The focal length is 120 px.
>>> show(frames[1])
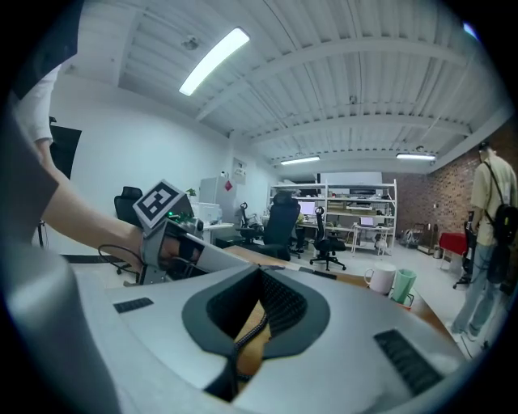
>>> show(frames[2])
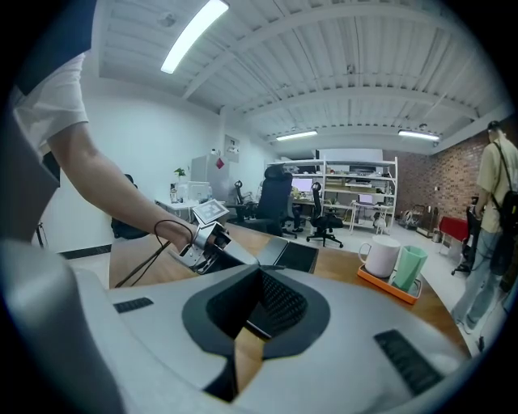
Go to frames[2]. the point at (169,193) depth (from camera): 1.87m
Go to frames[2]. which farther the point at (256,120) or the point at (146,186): The point at (256,120)
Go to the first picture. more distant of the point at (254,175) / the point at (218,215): The point at (254,175)
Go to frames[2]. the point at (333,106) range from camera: 2.02m
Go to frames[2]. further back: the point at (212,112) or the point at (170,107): The point at (212,112)
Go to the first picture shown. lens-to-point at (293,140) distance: 2.98m
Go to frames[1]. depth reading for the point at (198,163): 2.25m
